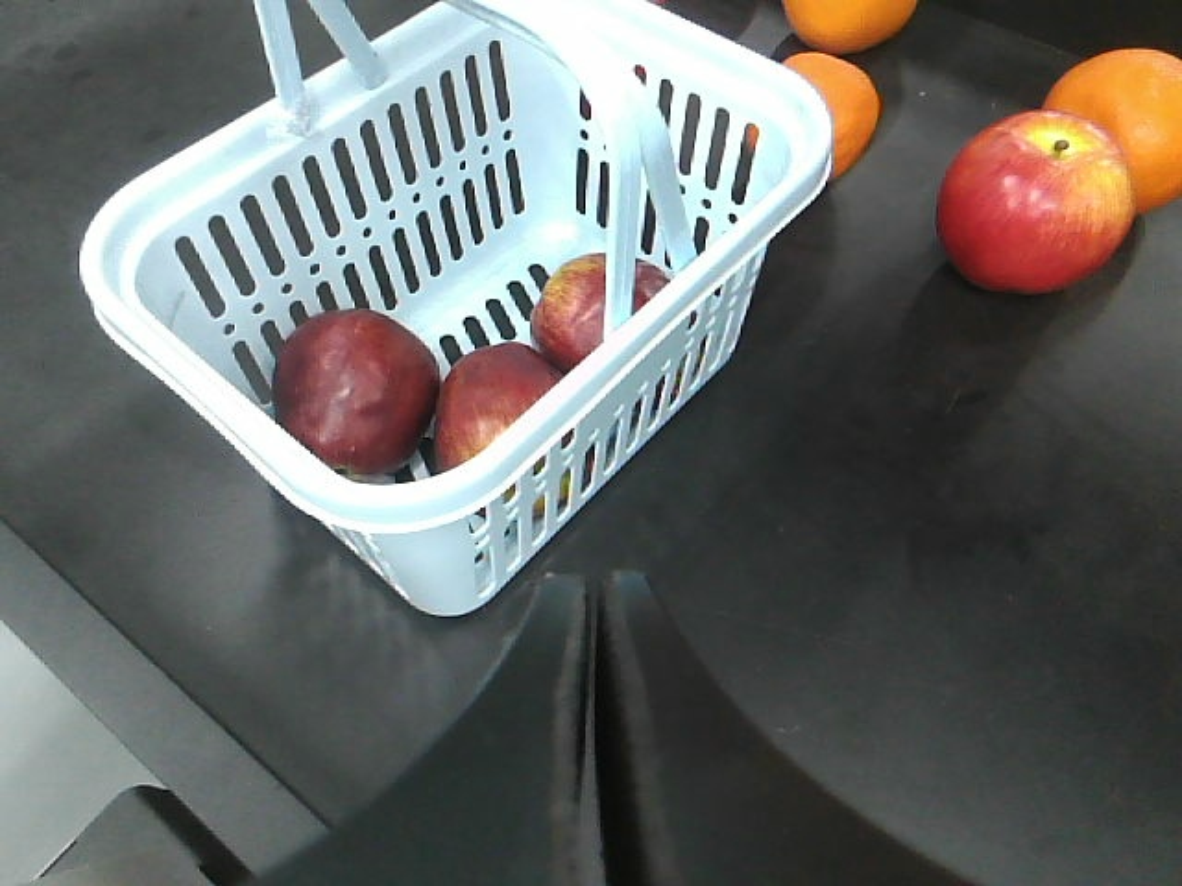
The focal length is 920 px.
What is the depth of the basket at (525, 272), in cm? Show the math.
Real size ~ 22.6 cm
Edge pixels: (266, 53), (682, 405)
Apparent size = sqrt((682 - 266)**2 + (405 - 53)**2) = 545 px
Depth = focal length * real size / apparent size = 920 * 22.6 / 545 = 38.2 cm
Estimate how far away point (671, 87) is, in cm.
44.2
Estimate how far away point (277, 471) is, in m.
0.29
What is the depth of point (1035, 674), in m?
0.40
